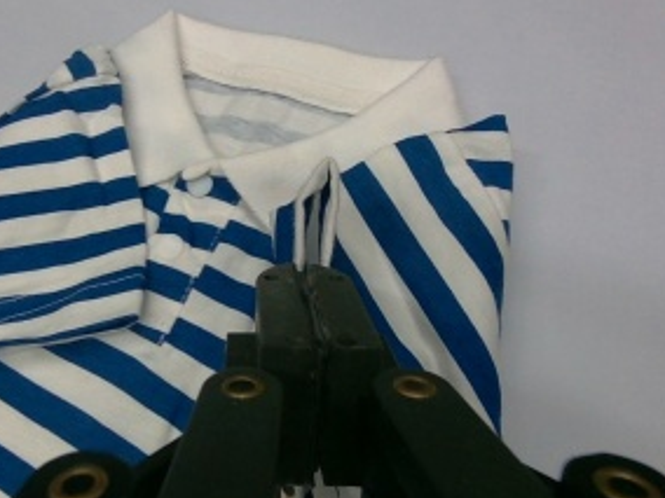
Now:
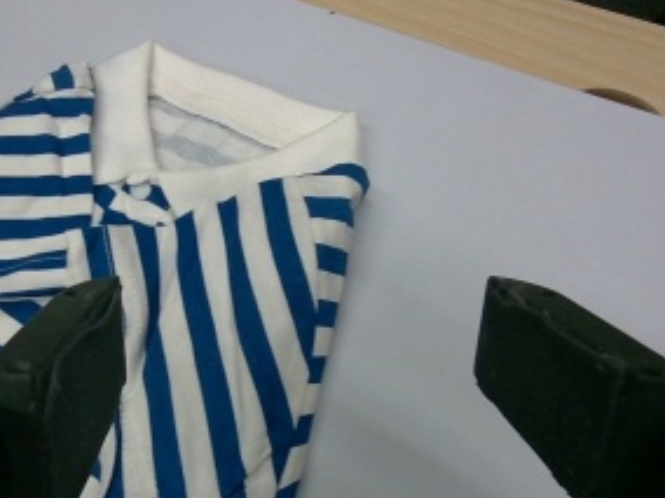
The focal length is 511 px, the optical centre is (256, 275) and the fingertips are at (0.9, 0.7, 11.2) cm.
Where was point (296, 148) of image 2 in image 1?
[379, 109]
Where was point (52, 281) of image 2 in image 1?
[117, 310]
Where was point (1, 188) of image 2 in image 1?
[28, 206]
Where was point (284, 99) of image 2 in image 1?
[348, 55]
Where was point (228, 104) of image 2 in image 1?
[281, 70]
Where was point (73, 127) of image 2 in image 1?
[103, 122]
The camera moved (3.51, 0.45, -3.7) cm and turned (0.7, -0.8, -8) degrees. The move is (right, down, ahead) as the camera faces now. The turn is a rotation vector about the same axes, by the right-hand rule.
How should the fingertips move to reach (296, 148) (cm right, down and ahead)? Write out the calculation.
Same point in image 1: (379, 109)
Lens distortion: small
With the camera's turn undone = (379, 109) rotated by (-0.7, 0.8, 8) degrees = (408, 134)
Disparity in x = 408 - 296 = 112 px
Pixels from centre = 408 - 256 = 152 px
Depth = (focal length * move right - pixels from centre * move ahead) / disparity = (511 * 3.51 - 152 * (-3.7)) / 112 = (1793.61 - (-562.4)) / 112 = 2356.01 / 112 = 21.0 cm
Right of the camera = (x - centre x) * depth / focal length = (296 - 256) * 21.0 / 511 = 1.6 cm
Down from the camera = (y - centre y) * depth / focal length = (148 - 275) * 21.0 / 511 = -5.2 cm
From the fingertips = (right, down, depth) - fingertips = (1.6, -5.2, 21.0) - (0.9, 0.7, 11.2) = (0.7, -5.9, 9.8) cm
Would closing now pinch that exact spot? no
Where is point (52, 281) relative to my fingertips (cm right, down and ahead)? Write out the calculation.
Same point in image 1: (117, 310)
Lens distortion: small
With the camera's turn undone = (117, 310) rotated by (-0.7, 0.8, 8) degrees = (121, 297)
Disparity in x = 121 - 52 = 69 px
Pixels from centre = 121 - 256 = -135 px
Depth = (focal length * move right - pixels from centre * move ahead) / disparity = (511 * 3.51 - (-135) * (-3.7)) / 69 = (1793.61 - 499.5) / 69 = 1294.11 / 69 = 18.8 cm
Right of the camera = (x - centre x) * depth / focal length = (52 - 256) * 18.8 / 511 = -7.5 cm
Down from the camera = (y - centre y) * depth / focal length = (281 - 275) * 18.8 / 511 = 0.2 cm
From the fingertips = (right, down, depth) - fingertips = (-7.5, 0.2, 18.8) - (0.9, 0.7, 11.2) = (-8.4, -0.5, 7.6) cm
Would closing now pinch that exact spot? no
